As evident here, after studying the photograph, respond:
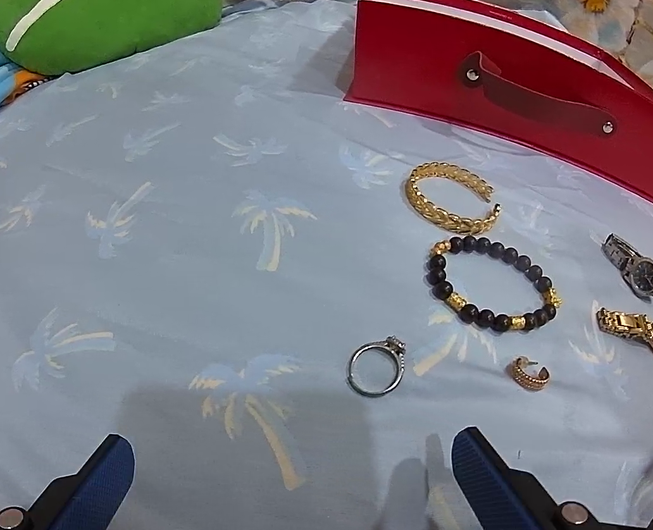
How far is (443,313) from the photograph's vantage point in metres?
0.17

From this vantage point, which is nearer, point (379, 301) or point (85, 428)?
point (85, 428)

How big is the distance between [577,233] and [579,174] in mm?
100

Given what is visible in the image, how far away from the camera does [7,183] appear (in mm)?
220

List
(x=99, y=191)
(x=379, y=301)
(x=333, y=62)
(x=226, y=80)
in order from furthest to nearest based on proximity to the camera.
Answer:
(x=333, y=62)
(x=226, y=80)
(x=99, y=191)
(x=379, y=301)

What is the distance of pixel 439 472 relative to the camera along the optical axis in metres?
0.12

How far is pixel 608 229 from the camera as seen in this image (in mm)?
232

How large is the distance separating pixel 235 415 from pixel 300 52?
40.8 cm

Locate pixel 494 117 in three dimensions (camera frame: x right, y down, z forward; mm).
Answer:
(141, -126, 289)

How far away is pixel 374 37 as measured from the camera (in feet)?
0.88

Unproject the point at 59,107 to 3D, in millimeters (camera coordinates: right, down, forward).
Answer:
(-268, -177, 312)

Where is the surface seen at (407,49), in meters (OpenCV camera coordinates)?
(0.067, -0.172, 0.270)

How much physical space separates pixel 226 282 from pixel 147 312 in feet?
0.12

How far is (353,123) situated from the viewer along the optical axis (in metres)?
0.28

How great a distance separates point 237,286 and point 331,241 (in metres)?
0.05

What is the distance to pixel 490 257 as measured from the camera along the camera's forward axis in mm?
193

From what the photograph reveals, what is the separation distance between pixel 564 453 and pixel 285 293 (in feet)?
0.45

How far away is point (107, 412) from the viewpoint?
121 mm

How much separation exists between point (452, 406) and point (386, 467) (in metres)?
0.04

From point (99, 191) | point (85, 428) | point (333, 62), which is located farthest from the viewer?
point (333, 62)

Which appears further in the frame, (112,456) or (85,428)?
(85,428)

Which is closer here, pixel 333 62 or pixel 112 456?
pixel 112 456

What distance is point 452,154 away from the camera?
0.26 meters
